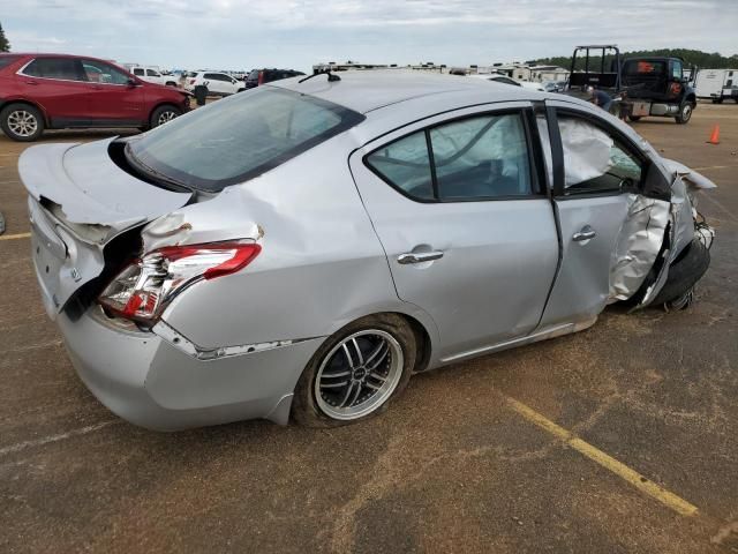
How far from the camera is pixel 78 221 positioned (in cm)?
213

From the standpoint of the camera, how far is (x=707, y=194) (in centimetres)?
899

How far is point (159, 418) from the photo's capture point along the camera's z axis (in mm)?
2264

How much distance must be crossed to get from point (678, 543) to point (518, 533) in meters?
0.61

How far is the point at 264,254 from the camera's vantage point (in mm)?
2221

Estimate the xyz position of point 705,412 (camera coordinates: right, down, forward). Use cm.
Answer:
(175, 71, 318)

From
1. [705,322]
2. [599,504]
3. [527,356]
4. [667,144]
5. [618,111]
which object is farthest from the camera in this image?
[618,111]

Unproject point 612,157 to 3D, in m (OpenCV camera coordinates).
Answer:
(1.44, -0.71, 3.60)

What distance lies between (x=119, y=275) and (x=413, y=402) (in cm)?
158

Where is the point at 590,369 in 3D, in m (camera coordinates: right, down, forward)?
(1.30, 0.54, 3.56)

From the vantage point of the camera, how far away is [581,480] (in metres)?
2.60

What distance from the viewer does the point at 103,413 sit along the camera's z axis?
112 inches

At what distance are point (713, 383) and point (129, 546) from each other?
3133mm

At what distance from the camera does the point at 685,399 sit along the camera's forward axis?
10.8ft

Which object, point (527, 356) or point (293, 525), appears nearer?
point (293, 525)

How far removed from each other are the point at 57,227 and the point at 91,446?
0.94m

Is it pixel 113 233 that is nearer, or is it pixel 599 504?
pixel 113 233

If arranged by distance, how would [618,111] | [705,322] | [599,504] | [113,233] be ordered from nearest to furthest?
1. [113,233]
2. [599,504]
3. [705,322]
4. [618,111]

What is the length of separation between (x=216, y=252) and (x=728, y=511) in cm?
227

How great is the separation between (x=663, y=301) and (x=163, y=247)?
361 centimetres

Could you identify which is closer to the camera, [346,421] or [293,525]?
[293,525]

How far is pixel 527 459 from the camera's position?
107 inches

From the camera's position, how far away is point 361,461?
8.64 feet
